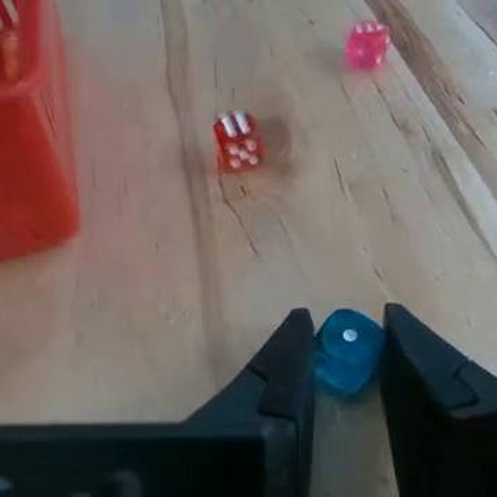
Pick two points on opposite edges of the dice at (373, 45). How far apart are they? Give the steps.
Real span ≈ 1.7 cm
Edge pixels: (347, 45), (388, 45)
Span in pixels = 388 - 347 = 41 px
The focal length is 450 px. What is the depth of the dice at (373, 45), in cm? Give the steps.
Distance = focal length × real span / span in pixels = 450 × 1.7 / 41 = 18.7 cm
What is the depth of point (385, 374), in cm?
7.7
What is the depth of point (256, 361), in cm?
7.7
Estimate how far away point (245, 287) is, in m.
0.125
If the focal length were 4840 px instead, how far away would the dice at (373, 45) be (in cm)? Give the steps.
Distance = focal length × real span / span in pixels = 4840 × 1.7 / 41 = 200.7 cm
